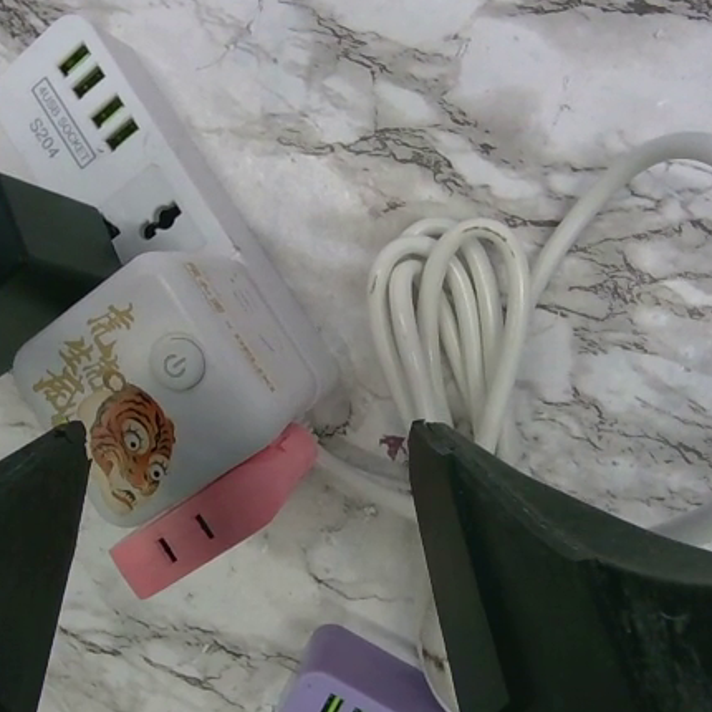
The remaining forward travel before the fingers are even with the white power strip at (80, 106) is 128 millimetres.
Relative to my fingers, the white power strip at (80, 106) is on my left.
